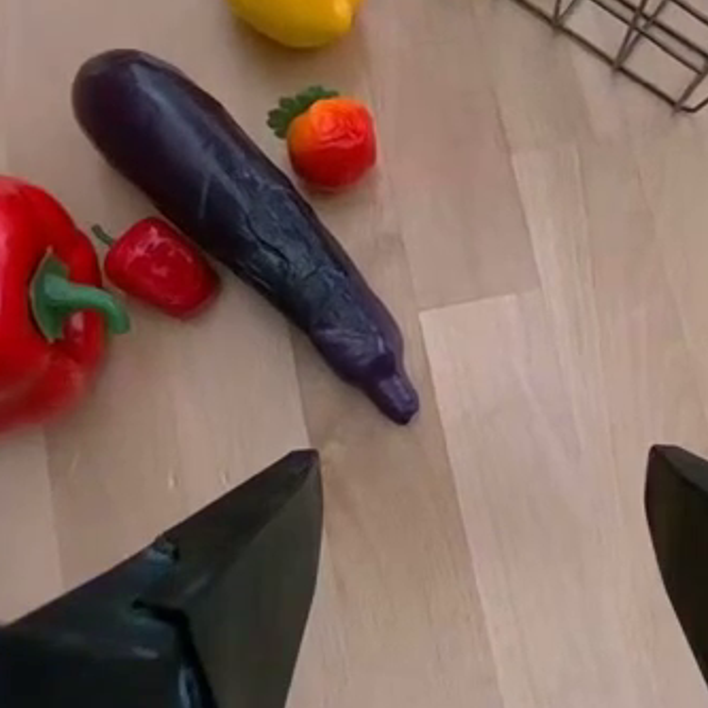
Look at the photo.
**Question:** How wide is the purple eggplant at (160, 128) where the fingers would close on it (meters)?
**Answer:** approximately 0.033 meters

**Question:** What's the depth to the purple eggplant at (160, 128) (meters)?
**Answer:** approximately 0.228 meters

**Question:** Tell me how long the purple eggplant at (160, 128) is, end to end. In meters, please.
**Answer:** approximately 0.146 meters

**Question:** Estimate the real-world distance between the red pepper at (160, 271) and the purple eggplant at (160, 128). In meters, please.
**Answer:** approximately 0.047 meters

